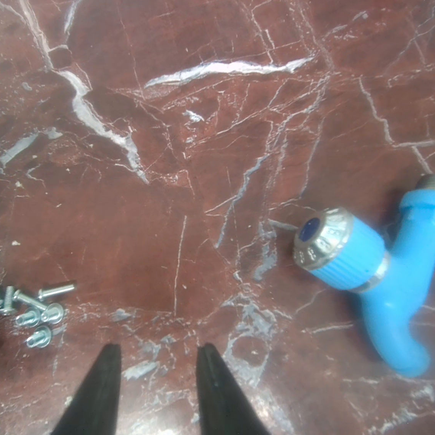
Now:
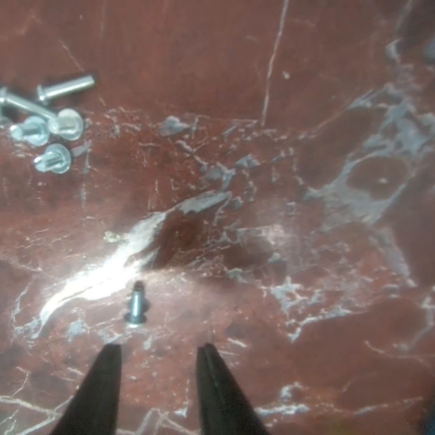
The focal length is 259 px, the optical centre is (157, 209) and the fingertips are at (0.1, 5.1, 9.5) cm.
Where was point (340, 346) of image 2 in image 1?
out of view
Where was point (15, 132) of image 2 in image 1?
[18, 319]
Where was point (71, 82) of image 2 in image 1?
[60, 287]
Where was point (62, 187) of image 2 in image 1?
[40, 357]
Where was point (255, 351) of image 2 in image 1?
out of view
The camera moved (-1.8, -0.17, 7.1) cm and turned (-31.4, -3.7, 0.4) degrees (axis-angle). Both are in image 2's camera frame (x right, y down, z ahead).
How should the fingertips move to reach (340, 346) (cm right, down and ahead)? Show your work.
In image 1: out of view, so can't triangulate
Estimated depth ≈ 12.6 cm
Right of the camera ≈ 8.9 cm
Down from the camera ≈ 6.3 cm
From the fingertips = (right, down, depth) - fingertips = (8.9, 6.3, 12.6) - (0.1, 5.1, 9.5) = (8.8, 1.2, 3.1) cm
Between the fingers? no
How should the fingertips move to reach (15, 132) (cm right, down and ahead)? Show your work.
In image 1: (18, 319)
Lens distortion: small, but non-square pixels can throw off triangulation
Estimated depth ≈ 9.7 cm
Right of the camera ≈ -5.3 cm
Down from the camera ≈ -2.7 cm
From the fingertips = (right, down, depth) - fingertips = (-5.3, -2.7, 9.7) - (0.1, 5.1, 9.5) = (-5.4, -7.8, 0.2) cm
Between the fingers? no
